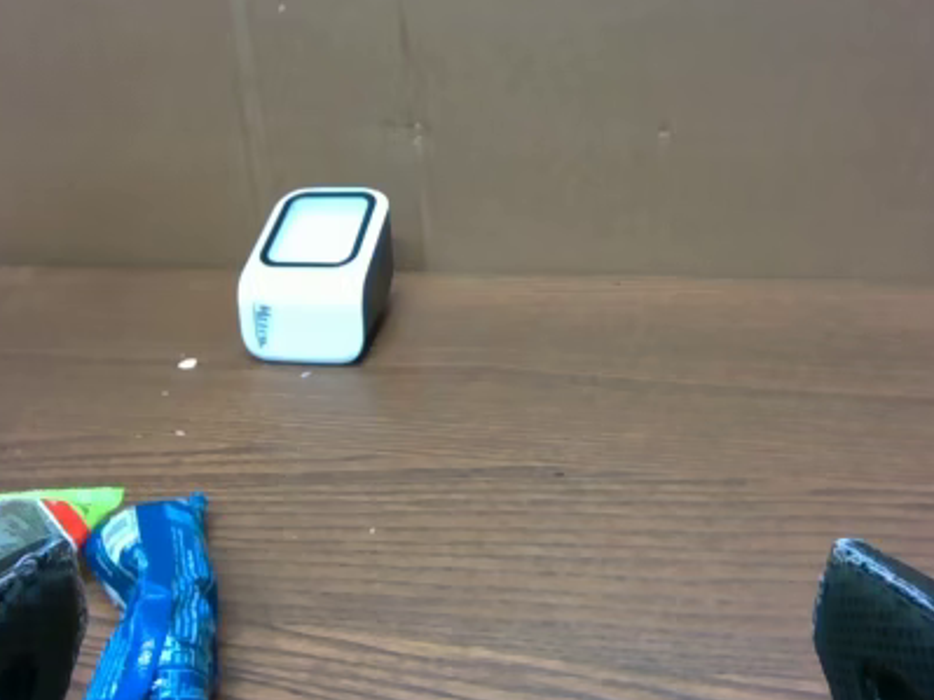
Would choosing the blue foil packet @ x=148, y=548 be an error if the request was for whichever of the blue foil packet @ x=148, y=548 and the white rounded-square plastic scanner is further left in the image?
no
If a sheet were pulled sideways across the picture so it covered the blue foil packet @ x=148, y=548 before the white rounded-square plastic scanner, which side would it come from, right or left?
left
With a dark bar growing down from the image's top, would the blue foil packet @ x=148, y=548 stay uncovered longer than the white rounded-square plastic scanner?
yes
